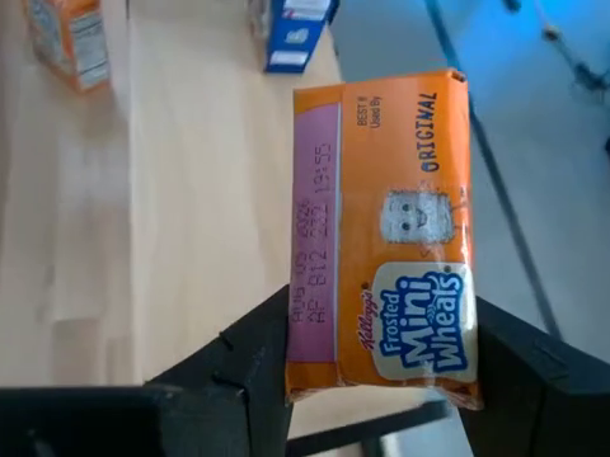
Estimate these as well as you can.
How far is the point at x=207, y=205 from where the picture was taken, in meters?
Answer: About 0.319 meters
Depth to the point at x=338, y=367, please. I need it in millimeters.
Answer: About 81 millimeters
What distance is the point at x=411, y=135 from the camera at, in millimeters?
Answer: About 85 millimeters
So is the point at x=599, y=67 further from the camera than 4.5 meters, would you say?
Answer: Nope
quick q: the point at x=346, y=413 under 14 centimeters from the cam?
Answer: Nope
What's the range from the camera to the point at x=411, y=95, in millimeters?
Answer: About 88 millimeters
